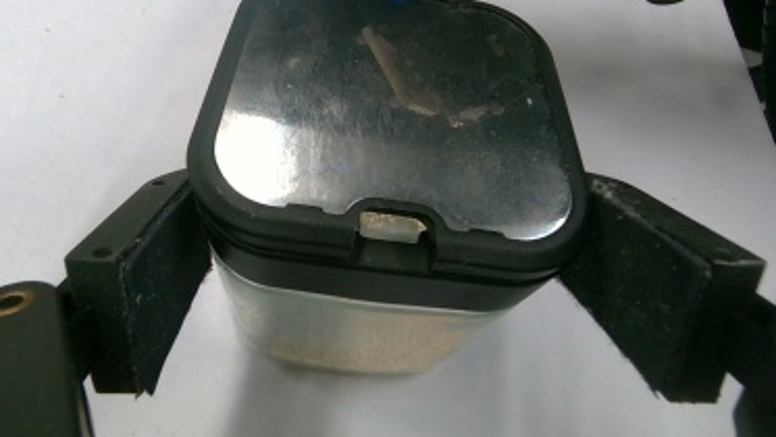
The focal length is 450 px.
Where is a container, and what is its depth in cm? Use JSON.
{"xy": [388, 177], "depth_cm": 7.5}
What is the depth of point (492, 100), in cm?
8.8
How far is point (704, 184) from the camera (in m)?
0.20
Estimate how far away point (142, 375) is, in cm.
7.1
